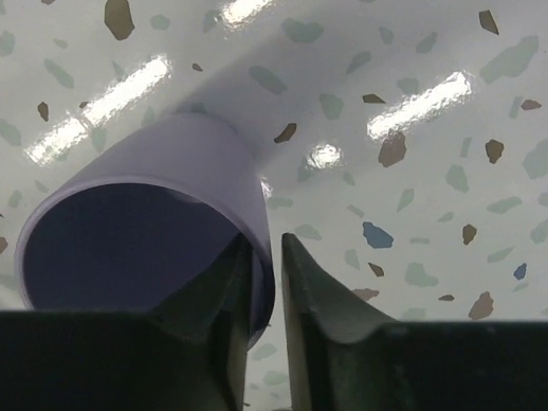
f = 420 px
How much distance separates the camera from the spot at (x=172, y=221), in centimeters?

Estimated at 20.9 centimeters.

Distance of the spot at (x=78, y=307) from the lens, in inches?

I'd estimate 5.9 inches.

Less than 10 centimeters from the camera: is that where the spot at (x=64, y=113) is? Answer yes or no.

No

